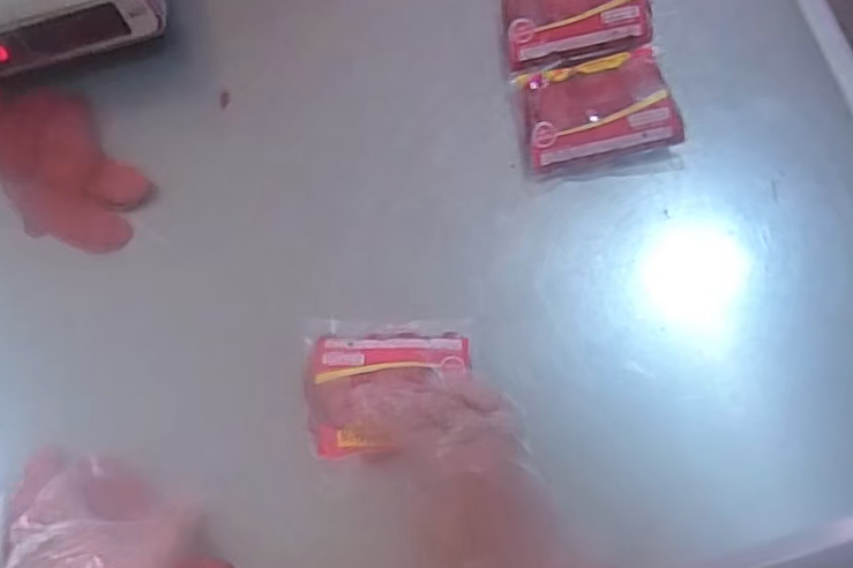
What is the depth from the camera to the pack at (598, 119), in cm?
64.8
